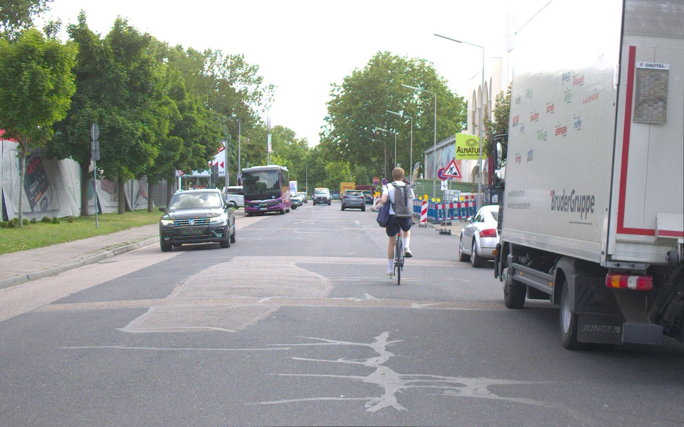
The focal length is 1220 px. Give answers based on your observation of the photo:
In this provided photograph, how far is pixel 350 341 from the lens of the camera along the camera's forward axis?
39.8 feet

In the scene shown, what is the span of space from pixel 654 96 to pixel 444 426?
3381 millimetres

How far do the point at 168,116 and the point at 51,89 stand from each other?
13.2m

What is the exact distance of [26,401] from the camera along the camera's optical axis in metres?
8.66

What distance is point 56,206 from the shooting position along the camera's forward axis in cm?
5329

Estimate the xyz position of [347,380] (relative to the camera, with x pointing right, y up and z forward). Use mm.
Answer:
(60, -1340, 9607)

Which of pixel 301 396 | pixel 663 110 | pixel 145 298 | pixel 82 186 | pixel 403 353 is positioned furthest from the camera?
pixel 82 186

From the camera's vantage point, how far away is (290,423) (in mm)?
7815

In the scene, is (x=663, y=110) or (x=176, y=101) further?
(x=176, y=101)

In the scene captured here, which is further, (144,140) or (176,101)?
(176,101)

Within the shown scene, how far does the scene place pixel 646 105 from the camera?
9.59 metres

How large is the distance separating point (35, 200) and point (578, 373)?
3460 centimetres

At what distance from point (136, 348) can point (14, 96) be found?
31.1 m

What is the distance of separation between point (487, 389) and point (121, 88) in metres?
45.3

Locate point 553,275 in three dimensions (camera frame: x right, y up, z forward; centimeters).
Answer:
(227, -70, 1300)

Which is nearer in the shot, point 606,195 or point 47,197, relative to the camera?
point 606,195

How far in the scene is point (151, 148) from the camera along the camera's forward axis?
52.8 m

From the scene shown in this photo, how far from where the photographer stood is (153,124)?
52794mm

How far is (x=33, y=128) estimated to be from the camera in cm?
4171

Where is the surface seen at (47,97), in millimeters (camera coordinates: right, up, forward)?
(-9917, 3768, 41432)

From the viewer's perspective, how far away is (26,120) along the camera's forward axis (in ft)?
137

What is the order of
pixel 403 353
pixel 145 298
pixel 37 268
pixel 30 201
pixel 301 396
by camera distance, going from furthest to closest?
pixel 30 201 → pixel 37 268 → pixel 145 298 → pixel 403 353 → pixel 301 396

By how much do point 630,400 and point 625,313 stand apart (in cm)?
93
